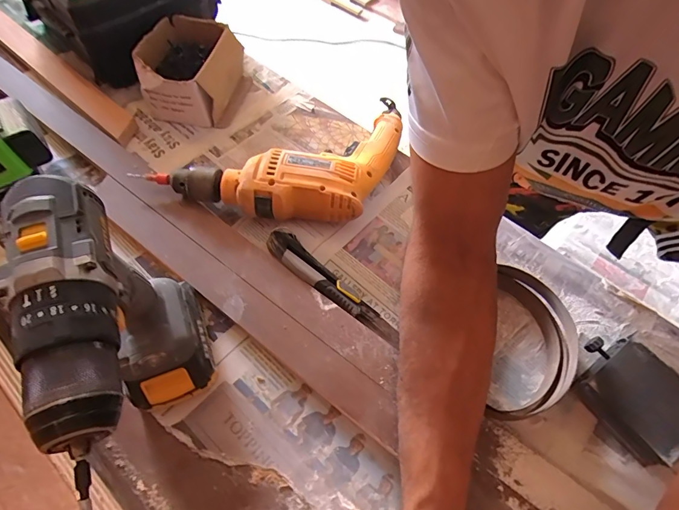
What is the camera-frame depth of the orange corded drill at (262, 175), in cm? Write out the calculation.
Edge pixels: (129, 176), (388, 98)
Physical size across the line of sight ≈ 36.4 cm
Apparent size = √((388 − 129)² + (176 − 98)²) = 270 px
Focal length ≈ 380 px
Depth = focal length × physical size ÷ apparent size = 380 × 36.4 ÷ 270 = 51.2 cm
